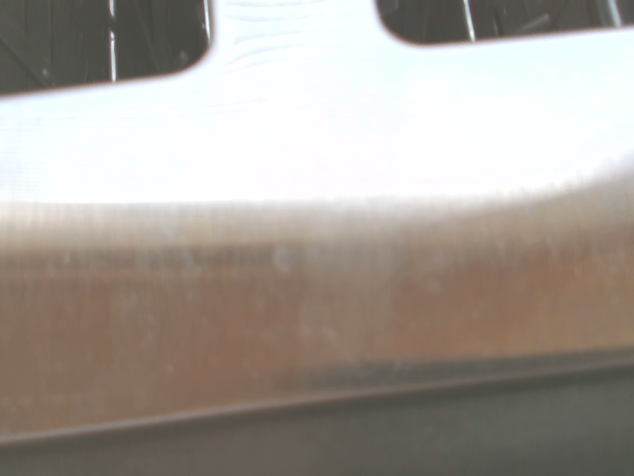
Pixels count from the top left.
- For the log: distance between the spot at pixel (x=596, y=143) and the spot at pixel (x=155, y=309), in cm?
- 4.9 cm
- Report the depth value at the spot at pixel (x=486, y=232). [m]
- 0.061 m
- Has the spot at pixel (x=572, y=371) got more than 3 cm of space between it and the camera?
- yes
